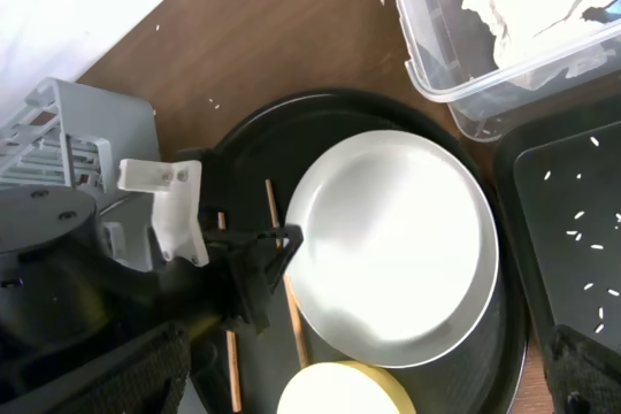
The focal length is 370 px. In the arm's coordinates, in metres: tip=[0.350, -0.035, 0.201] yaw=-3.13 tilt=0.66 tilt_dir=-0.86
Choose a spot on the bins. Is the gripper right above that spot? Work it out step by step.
Bins: pixel (358, 385)
Where the gripper would land: (487, 267)
Error right in the picture ≈ -0.092 m
Error up in the picture ≈ -0.093 m
Picture right, in the arm's axes = (cos(yaw), sin(yaw)) = (cos(-3.13), sin(-3.13)) = (-1.000, -0.012)
Picture up, in the arm's axes = (-sin(yaw), cos(yaw)) = (0.012, -1.000)
Move = error right × picture right + error up × picture up = -0.092 × (-1.000, -0.012) + (-0.093) × (0.012, -1.000) = (0.091, 0.094) m
Target = tip + move = (0.350, -0.035) + (0.091, 0.094) = (0.441, 0.059) m
Length of the move = √(0.091² + 0.094²) = 0.131 m
Lined up (within 0.02 m)? 0.131 ≥ 0.02, so no
